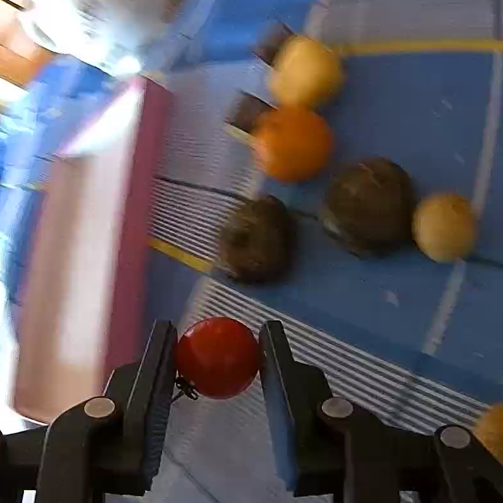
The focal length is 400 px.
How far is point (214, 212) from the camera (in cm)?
25.2
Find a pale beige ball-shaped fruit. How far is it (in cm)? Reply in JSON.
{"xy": [445, 222], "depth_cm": 12.9}
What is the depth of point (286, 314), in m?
0.189
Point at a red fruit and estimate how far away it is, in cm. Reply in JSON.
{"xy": [216, 353], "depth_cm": 10.4}
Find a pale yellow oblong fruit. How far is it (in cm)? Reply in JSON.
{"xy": [305, 77], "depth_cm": 20.4}
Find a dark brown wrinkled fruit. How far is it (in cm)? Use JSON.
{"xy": [370, 202], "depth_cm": 15.5}
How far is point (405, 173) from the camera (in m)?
0.156
